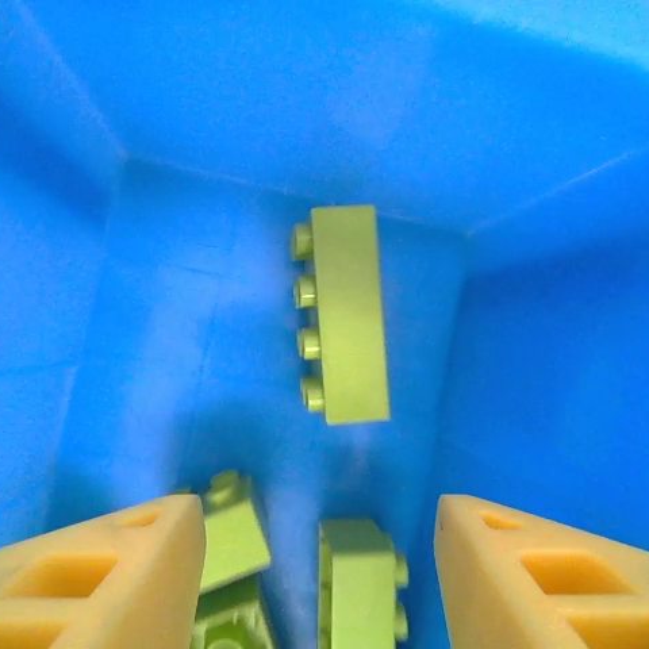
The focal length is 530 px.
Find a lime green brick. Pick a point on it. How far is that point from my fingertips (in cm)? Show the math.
Where the fingertips would meet: pixel (319, 524), depth ≈ 9.3 cm
Lime green brick: pixel (340, 284), depth ≈ 15.3 cm
Forward = object depth - fingertip depth = 15.3 - 9.3 = 6.0 cm
Right of the fingertips ≈ 0.7 cm
Down from the fingertips ≈ -4.7 cm
Distance = sqrt(forward^2 + right^2 + down^2) = sqrt(6.0^2 + 0.7^2 + (-4.7)^2) = 7.7 cm
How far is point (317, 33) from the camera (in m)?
0.093
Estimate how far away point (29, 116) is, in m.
0.113
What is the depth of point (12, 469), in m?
0.139
